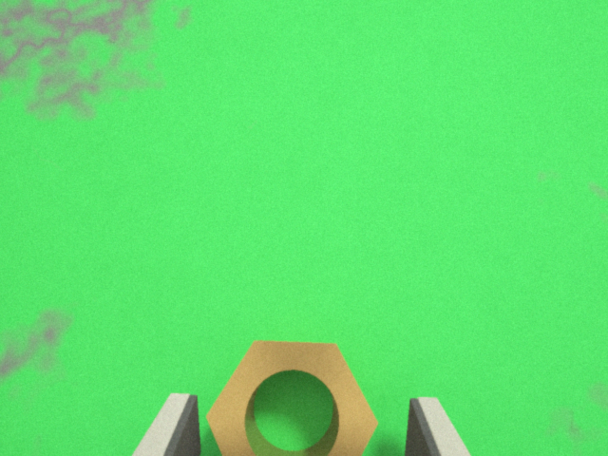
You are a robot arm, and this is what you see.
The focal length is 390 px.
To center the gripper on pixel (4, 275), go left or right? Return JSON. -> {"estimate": "left"}
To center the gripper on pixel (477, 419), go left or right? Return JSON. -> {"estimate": "right"}
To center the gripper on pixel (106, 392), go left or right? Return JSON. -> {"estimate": "left"}
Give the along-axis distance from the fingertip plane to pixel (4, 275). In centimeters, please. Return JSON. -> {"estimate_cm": 3}
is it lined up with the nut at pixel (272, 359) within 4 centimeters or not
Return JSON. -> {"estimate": true}
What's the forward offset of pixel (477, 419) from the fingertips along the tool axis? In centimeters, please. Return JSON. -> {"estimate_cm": 1}
